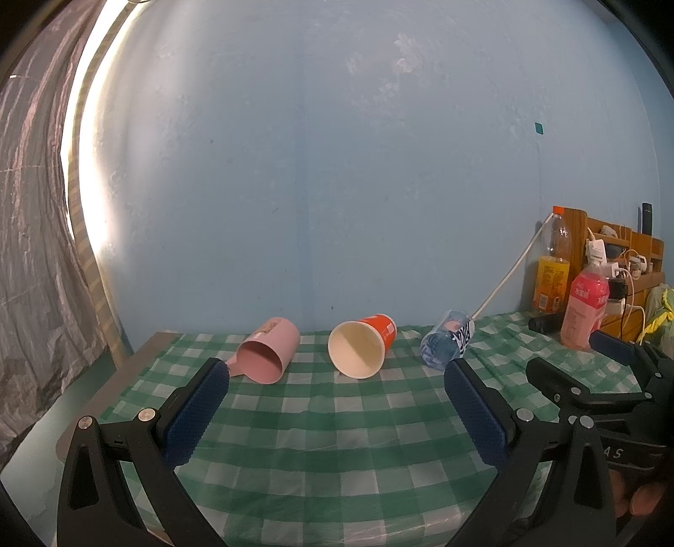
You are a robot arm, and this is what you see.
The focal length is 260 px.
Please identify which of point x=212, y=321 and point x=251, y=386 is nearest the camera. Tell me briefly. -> Point x=251, y=386 is the nearer one.
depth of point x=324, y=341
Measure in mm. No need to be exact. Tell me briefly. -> Roughly 478 mm from the viewpoint.
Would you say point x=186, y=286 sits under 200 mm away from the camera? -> No.
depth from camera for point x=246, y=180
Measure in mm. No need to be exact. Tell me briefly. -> It's roughly 433 mm from the lens.
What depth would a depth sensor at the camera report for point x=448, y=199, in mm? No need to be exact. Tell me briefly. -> It's roughly 460 mm from the lens.
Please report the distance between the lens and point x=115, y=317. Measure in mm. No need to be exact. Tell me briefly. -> Close to 480 mm.
